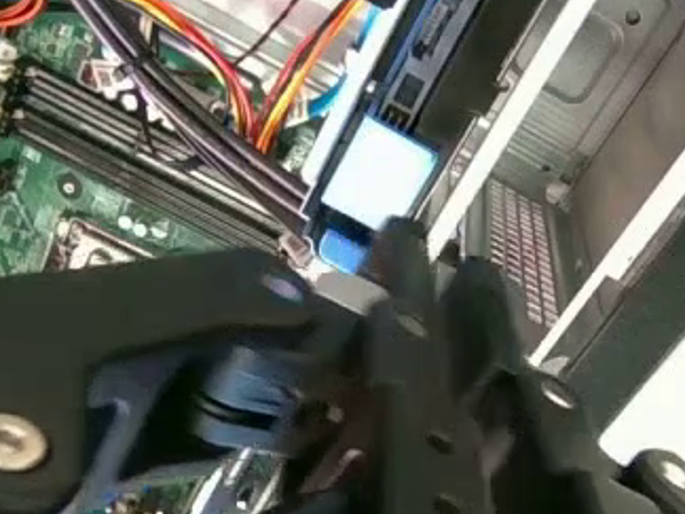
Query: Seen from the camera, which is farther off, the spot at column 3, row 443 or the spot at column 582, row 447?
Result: The spot at column 582, row 447
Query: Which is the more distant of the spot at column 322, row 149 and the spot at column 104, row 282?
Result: The spot at column 322, row 149
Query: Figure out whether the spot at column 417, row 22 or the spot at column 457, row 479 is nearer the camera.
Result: The spot at column 457, row 479
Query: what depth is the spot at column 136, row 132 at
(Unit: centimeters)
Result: Roughly 36.9 cm
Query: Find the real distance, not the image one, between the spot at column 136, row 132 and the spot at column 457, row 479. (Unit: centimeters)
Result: Roughly 31.0 cm
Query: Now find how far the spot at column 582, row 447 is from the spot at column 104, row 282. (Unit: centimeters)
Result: Roughly 6.6 cm
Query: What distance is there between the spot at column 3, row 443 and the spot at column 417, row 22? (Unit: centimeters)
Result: Roughly 16.3 cm
